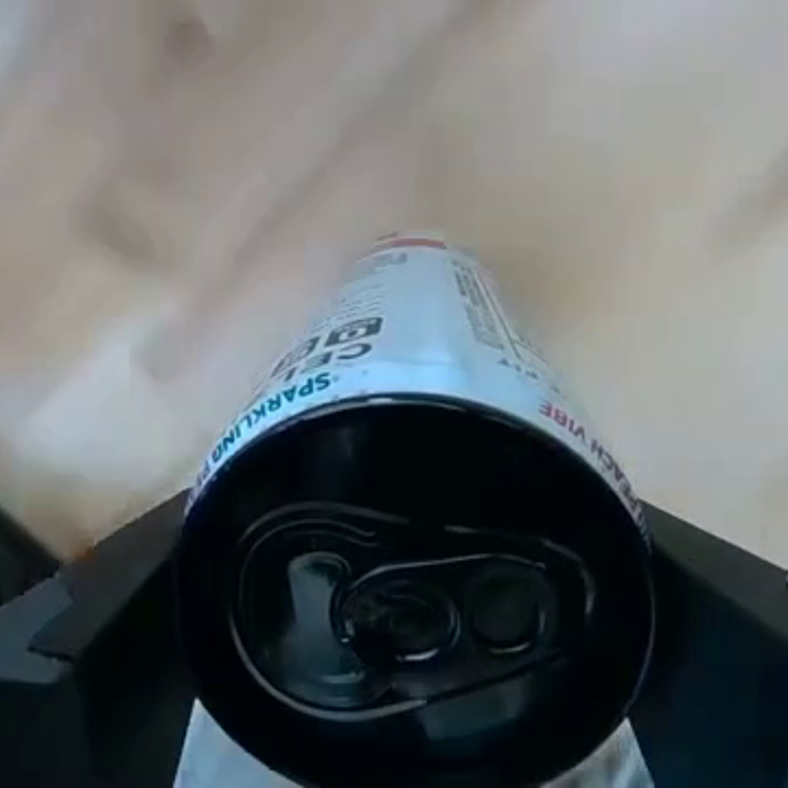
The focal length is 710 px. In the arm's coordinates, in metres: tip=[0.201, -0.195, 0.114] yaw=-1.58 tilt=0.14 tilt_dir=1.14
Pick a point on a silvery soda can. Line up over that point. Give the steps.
Silvery soda can: pixel (419, 395)
Where the gripper would land: (409, 524)
Error right in the image ~ 0.002 m
Error up in the image ~ 0.029 m
Image right, in the arm's axes = (cos(yaw), sin(yaw)) = (cos(-1.58), sin(-1.58)) = (-0.009, -1.000)
Image up, in the arm's axes = (-sin(yaw), cos(yaw)) = (1.000, -0.009)
Move = error right * image right + error up * image up = 0.002 * (-0.009, -1.000) + 0.029 * (1.000, -0.009) = (0.029, -0.002) m
Target = tip + move = (0.201, -0.195) + (0.029, -0.002) = (0.230, -0.197) m
Length of the move = sqrt(0.029**2 + (-0.002)**2) = 0.029 m
Lined up before moving (within 0.02 m)? 0.029 >= 0.02, so no
